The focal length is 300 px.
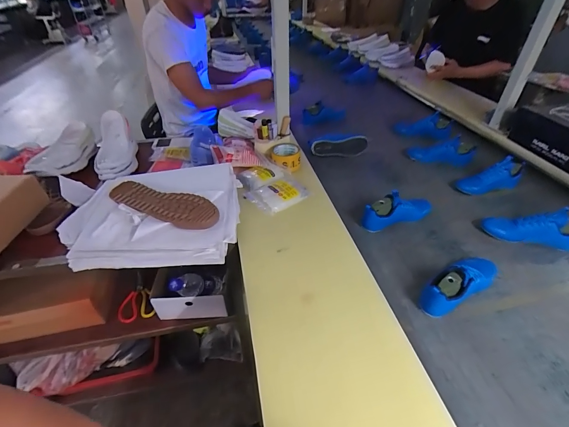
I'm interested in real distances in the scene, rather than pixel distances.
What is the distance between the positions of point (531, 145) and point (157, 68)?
1420mm

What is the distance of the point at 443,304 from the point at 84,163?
1.062 metres

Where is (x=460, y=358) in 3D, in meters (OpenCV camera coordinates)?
(0.325, 0.268, 0.556)

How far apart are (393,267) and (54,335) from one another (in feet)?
3.038

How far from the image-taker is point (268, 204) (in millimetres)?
797

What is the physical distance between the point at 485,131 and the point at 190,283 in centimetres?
137.5

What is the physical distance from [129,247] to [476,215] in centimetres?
95.5

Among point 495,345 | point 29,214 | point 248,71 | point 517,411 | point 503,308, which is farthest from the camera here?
point 248,71

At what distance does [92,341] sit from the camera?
827mm

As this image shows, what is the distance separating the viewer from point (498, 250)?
2.572 ft

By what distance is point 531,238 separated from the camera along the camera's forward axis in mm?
789

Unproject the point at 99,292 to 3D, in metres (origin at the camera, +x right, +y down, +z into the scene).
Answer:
(-0.502, 0.215, 0.817)

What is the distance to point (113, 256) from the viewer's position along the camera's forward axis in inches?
25.19

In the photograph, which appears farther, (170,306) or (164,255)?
(170,306)

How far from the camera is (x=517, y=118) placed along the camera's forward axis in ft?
3.825

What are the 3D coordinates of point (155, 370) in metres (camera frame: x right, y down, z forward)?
(-0.452, 0.550, 1.050)

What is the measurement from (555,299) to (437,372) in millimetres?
370

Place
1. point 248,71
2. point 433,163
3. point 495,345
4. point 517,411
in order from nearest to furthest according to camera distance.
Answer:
point 517,411
point 495,345
point 433,163
point 248,71

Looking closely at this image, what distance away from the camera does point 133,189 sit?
2.429 feet

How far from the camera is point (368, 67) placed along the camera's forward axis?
7.000 feet

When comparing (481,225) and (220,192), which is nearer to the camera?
(220,192)

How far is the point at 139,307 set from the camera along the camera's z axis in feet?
2.941

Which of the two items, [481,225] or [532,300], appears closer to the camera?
[532,300]
